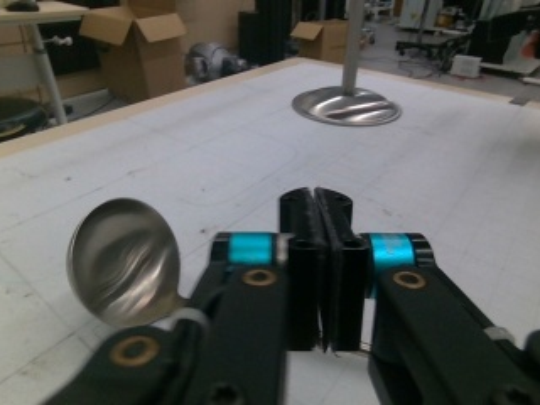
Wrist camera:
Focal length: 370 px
the spot at pixel (156, 161) distance from viewpoint (centimeters):
36.6
which nearer the spot at pixel (2, 228) or the spot at pixel (51, 83):
spot at pixel (2, 228)
the spot at pixel (274, 34) observed depth (centimeters):
140.8
the spot at pixel (76, 328) to the spot at pixel (4, 118) dist (centimeters):
102.7
which nearer the spot at pixel (4, 118) or the spot at pixel (76, 328):
spot at pixel (76, 328)
the spot at pixel (324, 41) depth from viewpoint (centimeters):
293.1
